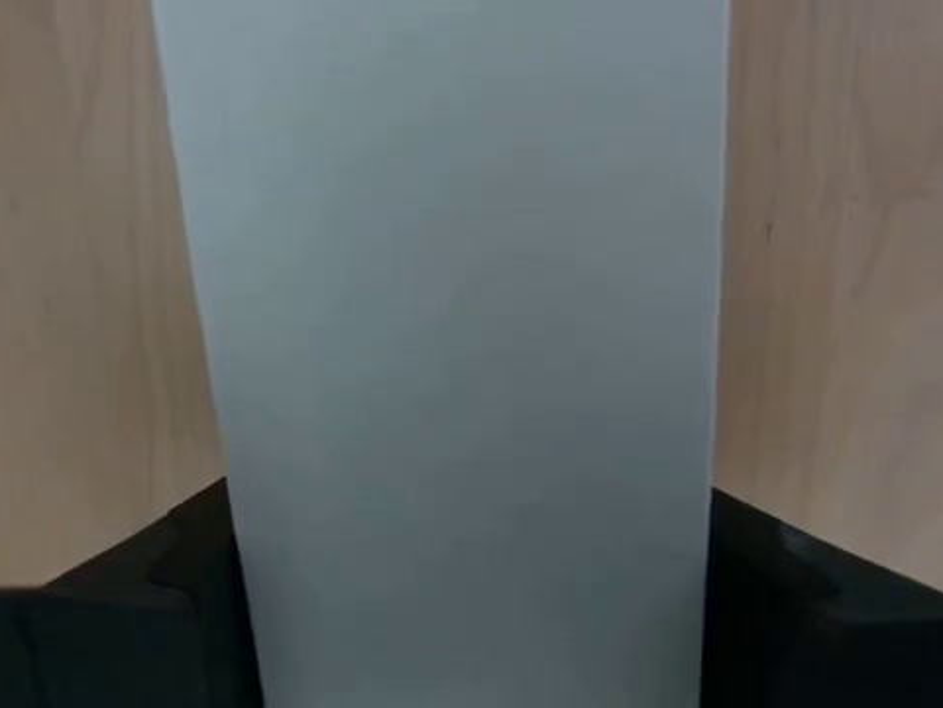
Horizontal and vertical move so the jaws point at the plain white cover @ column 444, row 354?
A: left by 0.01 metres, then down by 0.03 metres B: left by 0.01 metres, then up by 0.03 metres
B
